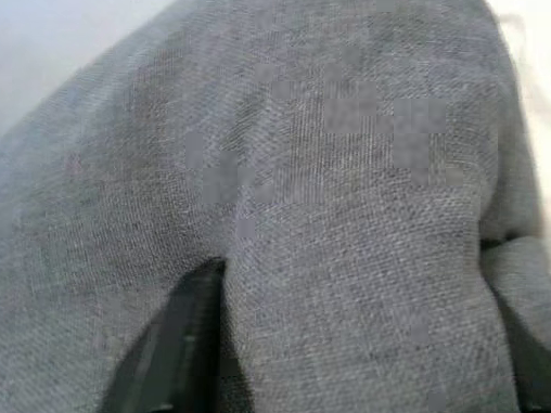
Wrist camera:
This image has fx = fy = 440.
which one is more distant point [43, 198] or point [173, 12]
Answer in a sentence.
Point [173, 12] is the farther one.

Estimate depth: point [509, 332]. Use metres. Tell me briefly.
Estimated at 0.074 meters.

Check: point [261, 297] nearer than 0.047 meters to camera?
no

